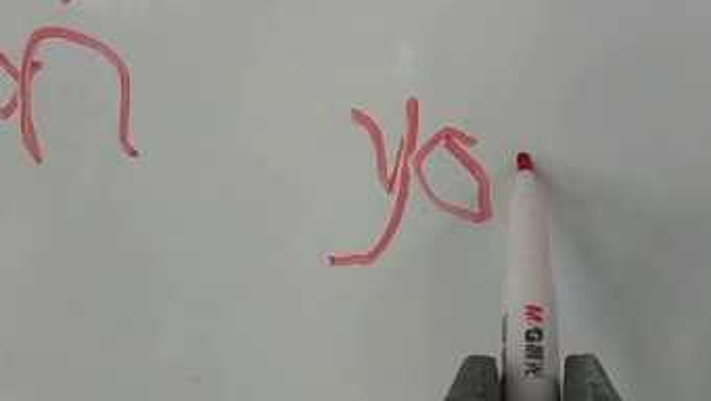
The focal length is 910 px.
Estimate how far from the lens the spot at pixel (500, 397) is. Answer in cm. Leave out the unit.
12.2
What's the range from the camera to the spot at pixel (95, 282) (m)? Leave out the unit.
0.252
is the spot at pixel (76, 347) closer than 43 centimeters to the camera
Yes.
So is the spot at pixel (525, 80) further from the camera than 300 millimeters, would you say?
No.
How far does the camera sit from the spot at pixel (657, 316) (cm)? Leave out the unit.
18.8
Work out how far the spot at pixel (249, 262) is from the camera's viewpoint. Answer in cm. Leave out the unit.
22.8
